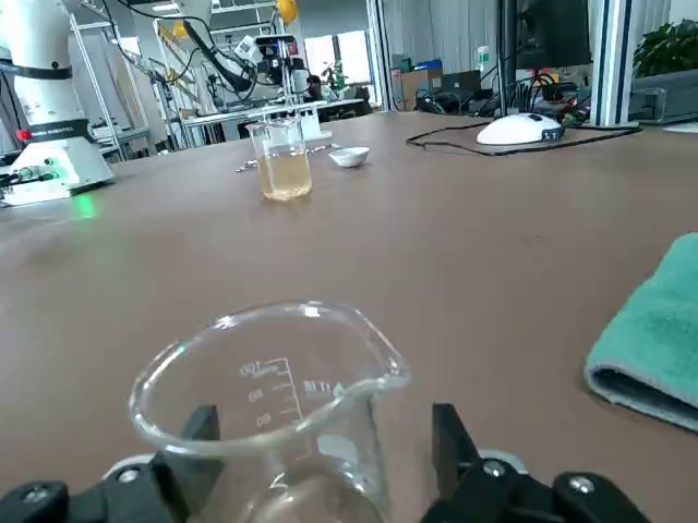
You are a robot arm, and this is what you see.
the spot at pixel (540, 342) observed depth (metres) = 0.207
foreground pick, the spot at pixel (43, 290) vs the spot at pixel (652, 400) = spot at pixel (652, 400)
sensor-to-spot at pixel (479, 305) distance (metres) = 0.248
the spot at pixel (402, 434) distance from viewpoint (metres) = 0.167
